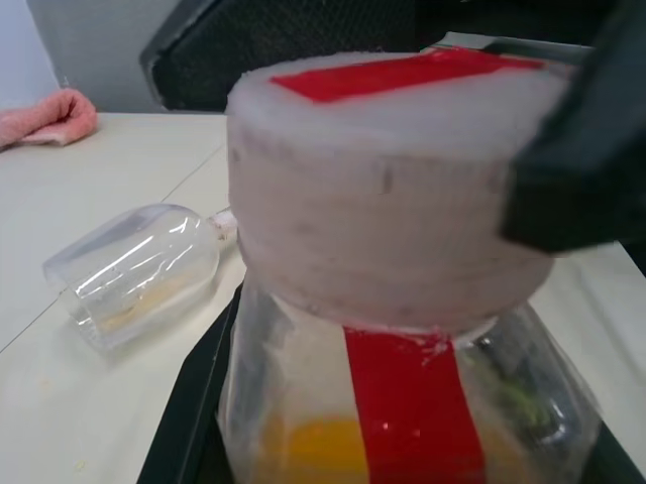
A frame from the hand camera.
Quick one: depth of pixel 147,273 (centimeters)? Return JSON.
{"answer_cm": 23.0}

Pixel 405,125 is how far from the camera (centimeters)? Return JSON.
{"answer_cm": 6.4}

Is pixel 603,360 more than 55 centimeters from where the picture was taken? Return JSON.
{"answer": false}

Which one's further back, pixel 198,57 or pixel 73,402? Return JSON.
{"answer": "pixel 73,402"}

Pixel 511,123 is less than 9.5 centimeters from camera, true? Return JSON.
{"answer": true}

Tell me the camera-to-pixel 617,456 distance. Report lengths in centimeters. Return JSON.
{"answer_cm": 6.1}

